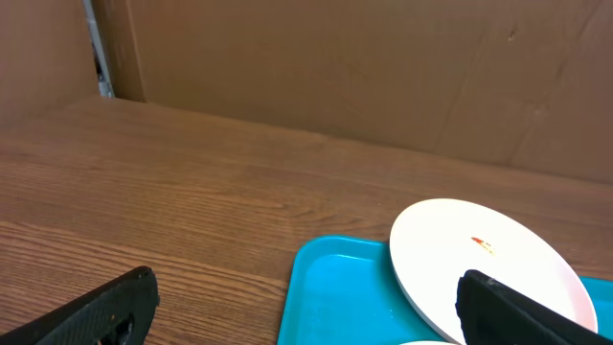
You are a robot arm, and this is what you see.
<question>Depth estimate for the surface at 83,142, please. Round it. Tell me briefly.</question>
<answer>Depth: 19 inches.</answer>
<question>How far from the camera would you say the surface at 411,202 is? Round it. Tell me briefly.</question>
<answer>Its depth is about 18 inches.</answer>
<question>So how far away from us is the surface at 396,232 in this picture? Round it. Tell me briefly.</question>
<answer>I'd say 13 inches.</answer>
